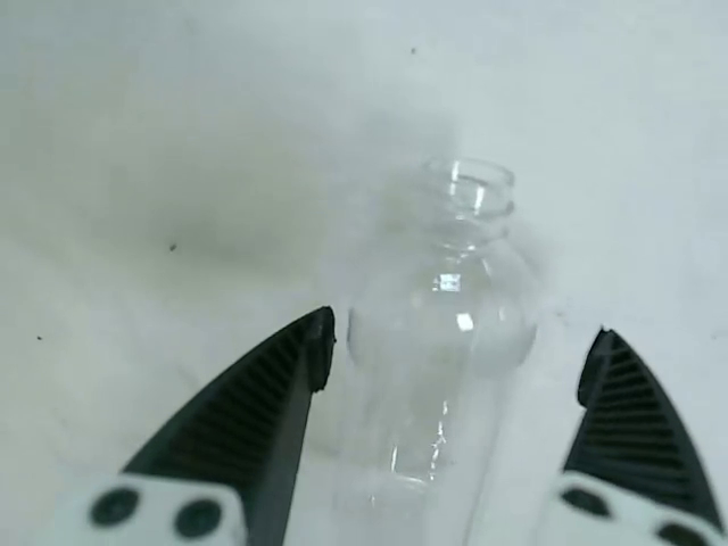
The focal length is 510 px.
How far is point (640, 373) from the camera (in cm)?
10.6
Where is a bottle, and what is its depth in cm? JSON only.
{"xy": [430, 327], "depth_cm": 14.6}
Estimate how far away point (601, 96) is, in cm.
12.5
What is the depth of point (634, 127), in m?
0.13
